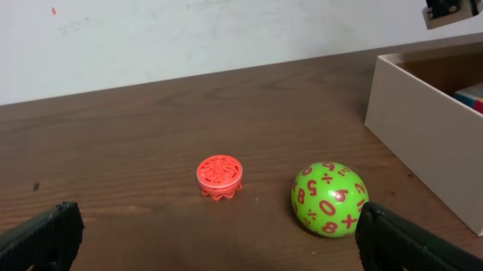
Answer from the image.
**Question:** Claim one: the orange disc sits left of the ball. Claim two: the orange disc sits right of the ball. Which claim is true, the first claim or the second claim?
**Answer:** the first claim

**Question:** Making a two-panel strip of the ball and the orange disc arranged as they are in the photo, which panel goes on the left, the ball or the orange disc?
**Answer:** the orange disc

